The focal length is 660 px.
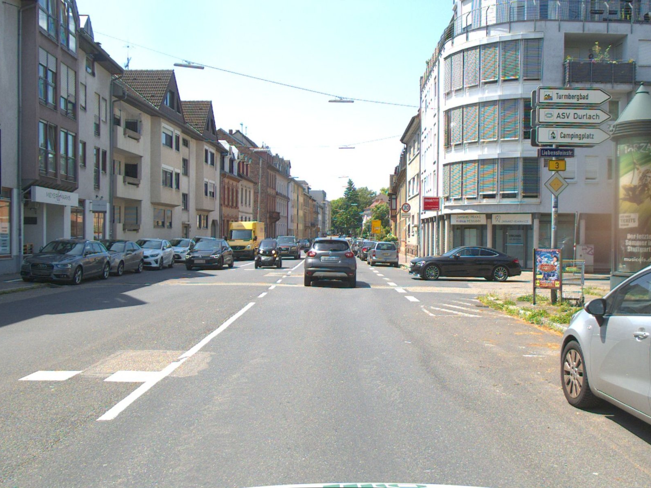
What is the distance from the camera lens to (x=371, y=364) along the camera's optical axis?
8082mm

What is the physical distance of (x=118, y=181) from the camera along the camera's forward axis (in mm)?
39205

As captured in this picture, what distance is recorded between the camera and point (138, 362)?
7864 millimetres

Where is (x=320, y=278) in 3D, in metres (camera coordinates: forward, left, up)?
(21.71, 0.16, -1.08)

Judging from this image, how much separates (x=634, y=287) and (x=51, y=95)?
28421mm

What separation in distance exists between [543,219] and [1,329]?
1067 inches

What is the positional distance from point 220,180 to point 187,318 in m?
55.5

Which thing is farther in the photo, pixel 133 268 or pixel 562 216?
pixel 562 216

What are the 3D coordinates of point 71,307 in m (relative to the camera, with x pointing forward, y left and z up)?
(14.62, 5.60, -1.33)

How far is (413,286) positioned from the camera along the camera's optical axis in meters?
21.8

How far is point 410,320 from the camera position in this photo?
1234cm

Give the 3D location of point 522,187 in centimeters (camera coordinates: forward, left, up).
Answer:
(3211, -971, 263)

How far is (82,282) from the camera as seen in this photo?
2327 centimetres

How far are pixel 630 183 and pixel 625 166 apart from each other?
47cm

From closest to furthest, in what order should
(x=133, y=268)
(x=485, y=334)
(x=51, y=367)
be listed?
(x=51, y=367) → (x=485, y=334) → (x=133, y=268)

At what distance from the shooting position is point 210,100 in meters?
59.8

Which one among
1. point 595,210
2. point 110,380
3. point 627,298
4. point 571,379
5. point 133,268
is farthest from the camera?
point 595,210

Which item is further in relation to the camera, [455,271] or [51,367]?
[455,271]

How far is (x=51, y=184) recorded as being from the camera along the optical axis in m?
28.7

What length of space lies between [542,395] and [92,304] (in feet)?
37.1

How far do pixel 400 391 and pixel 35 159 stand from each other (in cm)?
2408

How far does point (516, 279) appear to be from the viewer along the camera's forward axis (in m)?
26.4

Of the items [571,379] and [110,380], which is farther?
[110,380]
